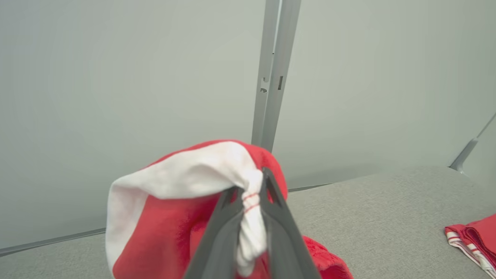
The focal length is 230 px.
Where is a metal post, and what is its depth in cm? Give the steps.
Location: (272, 70)
Opposite edges: (258, 71), (287, 75)
Size in pixels = √((287 - 258)² + (75 - 71)²) = 29 px
Physical size ≈ 7.3 cm
Depth = focal length × physical size / size in pixels = 230 × 7.3 / 29 = 57.9 cm
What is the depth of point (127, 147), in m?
0.546
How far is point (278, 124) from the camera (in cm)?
64.6
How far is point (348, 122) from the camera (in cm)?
71.4
